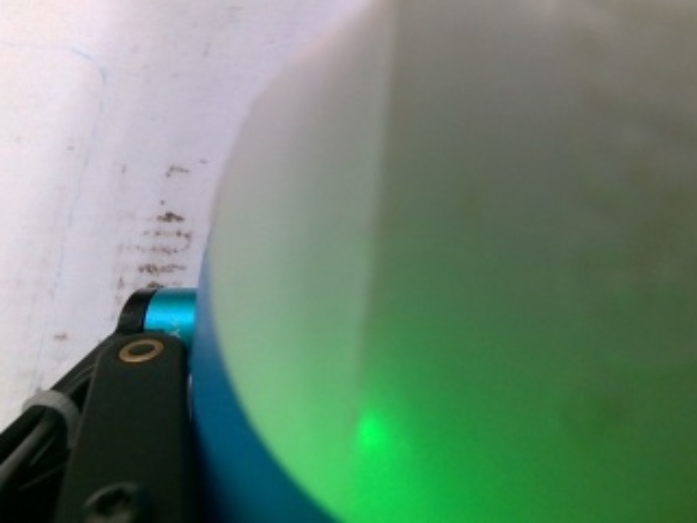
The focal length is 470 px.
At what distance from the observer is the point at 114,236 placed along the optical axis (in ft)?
0.98

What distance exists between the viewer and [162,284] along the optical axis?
0.957ft

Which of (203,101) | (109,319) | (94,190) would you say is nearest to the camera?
(109,319)

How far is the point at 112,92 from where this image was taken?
0.33 meters

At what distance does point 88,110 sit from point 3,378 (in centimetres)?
17.8

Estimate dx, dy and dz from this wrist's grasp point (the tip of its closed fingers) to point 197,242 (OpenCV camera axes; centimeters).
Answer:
(-10.6, -1.9, 18.7)

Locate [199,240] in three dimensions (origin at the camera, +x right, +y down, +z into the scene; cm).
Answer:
(-9.5, -1.3, 30.1)

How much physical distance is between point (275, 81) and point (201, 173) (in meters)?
0.08

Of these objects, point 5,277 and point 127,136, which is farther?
point 127,136

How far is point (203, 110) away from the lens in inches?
12.78

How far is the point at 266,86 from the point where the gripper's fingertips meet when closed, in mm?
258

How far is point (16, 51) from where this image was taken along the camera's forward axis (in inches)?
12.97

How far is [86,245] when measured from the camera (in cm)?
29.5

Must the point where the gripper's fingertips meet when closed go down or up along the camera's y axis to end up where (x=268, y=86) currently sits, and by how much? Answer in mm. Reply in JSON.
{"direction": "up", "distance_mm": 129}

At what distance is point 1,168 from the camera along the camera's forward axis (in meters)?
0.31

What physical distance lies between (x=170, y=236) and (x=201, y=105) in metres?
0.10

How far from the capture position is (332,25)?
344mm

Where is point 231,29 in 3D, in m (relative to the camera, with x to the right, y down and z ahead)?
(-0.085, -0.169, 0.343)

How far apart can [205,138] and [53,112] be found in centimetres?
10.5

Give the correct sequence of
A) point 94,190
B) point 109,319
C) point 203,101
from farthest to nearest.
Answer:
point 203,101
point 94,190
point 109,319

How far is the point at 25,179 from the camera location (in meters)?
0.30

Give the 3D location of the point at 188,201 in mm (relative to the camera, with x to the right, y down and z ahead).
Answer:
(-104, -39, 307)

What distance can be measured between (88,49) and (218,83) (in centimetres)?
9.7

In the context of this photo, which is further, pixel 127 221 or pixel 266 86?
pixel 266 86

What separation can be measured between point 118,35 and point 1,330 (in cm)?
21.4
